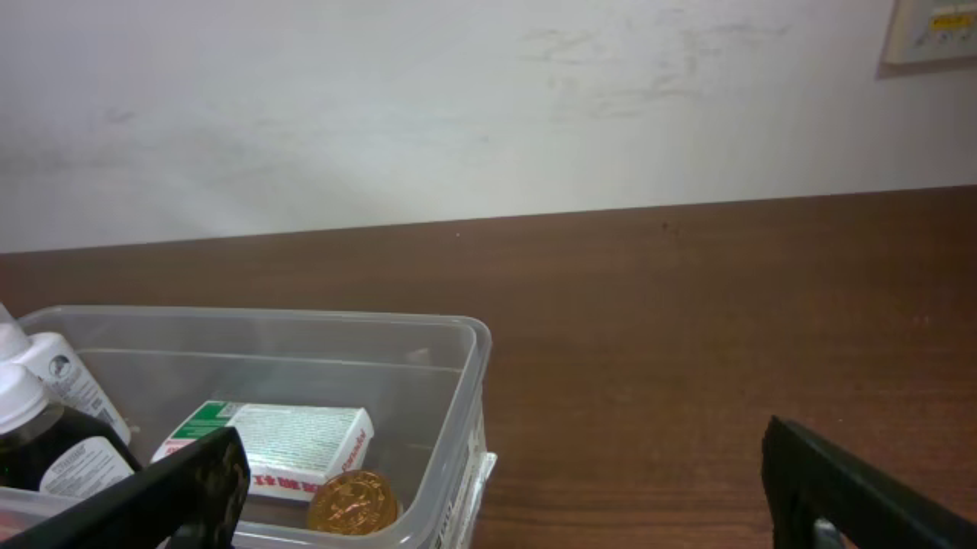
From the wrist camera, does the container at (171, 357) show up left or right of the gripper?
Left.
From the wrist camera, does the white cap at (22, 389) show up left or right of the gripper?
Left.
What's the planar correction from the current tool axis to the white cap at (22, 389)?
Left: 228 mm; down: 81 mm.
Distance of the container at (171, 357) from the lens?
Around 333 mm.
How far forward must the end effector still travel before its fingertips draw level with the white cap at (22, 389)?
Around 122 mm.
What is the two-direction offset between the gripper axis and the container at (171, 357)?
Left: 213 mm; down: 119 mm.
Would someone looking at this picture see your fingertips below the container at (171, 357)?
Yes.
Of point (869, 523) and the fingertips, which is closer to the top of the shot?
The fingertips.
